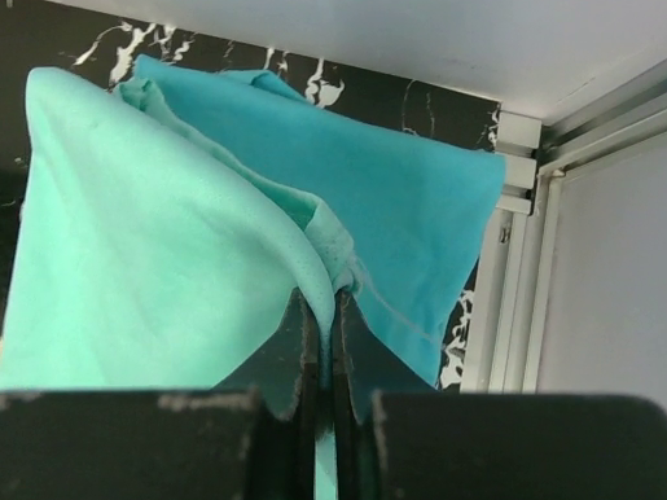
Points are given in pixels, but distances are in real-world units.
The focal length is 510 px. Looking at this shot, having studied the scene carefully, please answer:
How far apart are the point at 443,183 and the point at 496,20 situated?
9.3 cm

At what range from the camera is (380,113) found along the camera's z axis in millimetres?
330

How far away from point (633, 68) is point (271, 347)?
272 mm

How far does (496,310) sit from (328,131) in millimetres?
162

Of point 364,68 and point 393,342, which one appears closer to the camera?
point 393,342

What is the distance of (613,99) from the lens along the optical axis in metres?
0.300

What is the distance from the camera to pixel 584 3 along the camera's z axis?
0.227m

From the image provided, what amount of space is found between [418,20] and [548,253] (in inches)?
7.14

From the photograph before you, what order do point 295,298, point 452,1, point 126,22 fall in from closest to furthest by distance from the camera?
point 295,298 → point 452,1 → point 126,22

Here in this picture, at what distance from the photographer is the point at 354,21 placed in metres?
0.277

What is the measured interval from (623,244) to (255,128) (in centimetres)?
22.4

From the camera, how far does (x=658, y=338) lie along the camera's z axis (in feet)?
0.827

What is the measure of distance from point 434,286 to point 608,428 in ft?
0.887

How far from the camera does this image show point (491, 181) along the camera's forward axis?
0.302 meters

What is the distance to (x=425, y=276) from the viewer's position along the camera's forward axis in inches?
11.80

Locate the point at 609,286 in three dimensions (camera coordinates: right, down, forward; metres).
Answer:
(0.161, 0.022, 0.296)

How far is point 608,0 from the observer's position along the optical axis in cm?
22.2

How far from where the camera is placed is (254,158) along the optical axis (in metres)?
0.297

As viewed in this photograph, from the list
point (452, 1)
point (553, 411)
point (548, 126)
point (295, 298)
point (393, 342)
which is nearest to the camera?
point (553, 411)

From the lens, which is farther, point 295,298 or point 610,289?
point 610,289

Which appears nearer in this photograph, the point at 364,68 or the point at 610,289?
the point at 610,289

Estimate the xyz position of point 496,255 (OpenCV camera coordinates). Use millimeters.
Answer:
(110, 4, 344)

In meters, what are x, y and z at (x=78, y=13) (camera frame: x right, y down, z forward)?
(-0.162, -0.150, 0.315)
